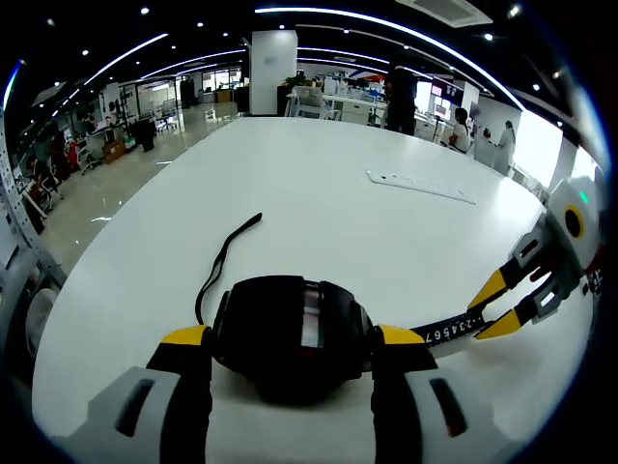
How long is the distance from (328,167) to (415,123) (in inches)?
116.61

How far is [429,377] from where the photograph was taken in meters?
0.052

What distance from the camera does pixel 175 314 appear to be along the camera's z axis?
0.476ft

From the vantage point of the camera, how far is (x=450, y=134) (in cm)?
235.9

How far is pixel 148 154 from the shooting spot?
2671 mm

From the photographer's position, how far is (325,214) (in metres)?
0.262

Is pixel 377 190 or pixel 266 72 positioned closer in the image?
pixel 377 190

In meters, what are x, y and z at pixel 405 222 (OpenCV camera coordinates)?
(0.150, -0.018, 0.262)

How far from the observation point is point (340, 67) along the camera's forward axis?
4.385 meters

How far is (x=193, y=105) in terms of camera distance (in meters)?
4.429

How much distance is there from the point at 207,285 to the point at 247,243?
0.066 m

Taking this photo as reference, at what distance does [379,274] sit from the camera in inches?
7.64

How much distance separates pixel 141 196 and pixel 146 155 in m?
3.649

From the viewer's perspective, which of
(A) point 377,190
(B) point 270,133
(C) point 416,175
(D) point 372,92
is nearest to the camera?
(A) point 377,190

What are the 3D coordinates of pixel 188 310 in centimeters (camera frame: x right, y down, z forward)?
(-9.7, 6.6, 15.0)

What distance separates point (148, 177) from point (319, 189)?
2650 millimetres

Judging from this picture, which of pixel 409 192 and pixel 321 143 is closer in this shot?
pixel 409 192
